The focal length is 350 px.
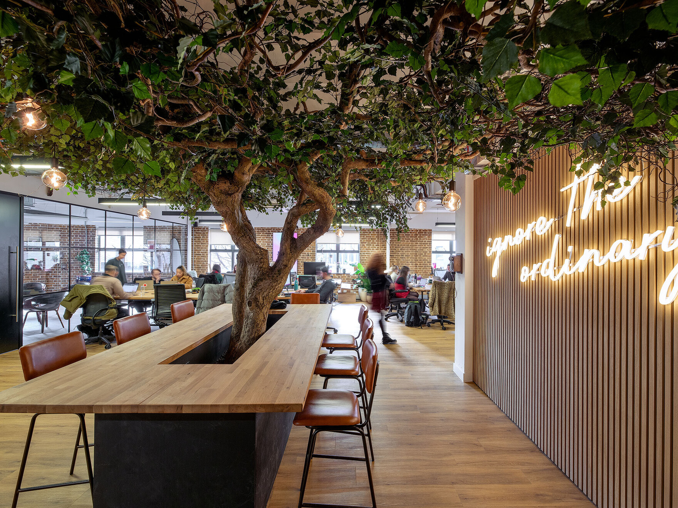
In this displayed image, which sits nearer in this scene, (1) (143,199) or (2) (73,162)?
(2) (73,162)

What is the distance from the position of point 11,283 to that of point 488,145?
7639 mm

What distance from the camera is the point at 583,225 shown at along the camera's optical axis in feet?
8.18

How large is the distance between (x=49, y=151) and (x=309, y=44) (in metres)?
3.14

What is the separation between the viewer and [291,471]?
2.72m

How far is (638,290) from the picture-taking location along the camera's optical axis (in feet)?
6.55

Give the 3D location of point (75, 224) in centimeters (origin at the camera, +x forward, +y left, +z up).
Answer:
(767, 554, 63)

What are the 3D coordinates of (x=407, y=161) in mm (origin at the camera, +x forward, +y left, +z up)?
(2922, -581, 777)

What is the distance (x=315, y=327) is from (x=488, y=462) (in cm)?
193

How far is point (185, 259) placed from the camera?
42.2 feet

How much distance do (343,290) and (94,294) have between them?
741cm

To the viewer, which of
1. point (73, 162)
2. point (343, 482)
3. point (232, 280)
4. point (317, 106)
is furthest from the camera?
point (232, 280)

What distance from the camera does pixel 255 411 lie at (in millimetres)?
1786

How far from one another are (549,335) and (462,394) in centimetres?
168

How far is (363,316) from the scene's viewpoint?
13.1 ft

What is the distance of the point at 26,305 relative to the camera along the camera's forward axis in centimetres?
663

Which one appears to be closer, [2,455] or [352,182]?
[2,455]

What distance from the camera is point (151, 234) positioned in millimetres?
11101

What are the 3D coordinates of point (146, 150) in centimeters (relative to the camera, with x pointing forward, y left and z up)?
(115, 61, 33)

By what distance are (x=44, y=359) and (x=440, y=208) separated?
1069 cm

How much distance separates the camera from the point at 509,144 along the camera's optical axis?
1671 millimetres

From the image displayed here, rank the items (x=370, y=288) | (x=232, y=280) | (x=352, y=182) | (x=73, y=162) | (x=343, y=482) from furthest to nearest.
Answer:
1. (x=232, y=280)
2. (x=370, y=288)
3. (x=352, y=182)
4. (x=73, y=162)
5. (x=343, y=482)
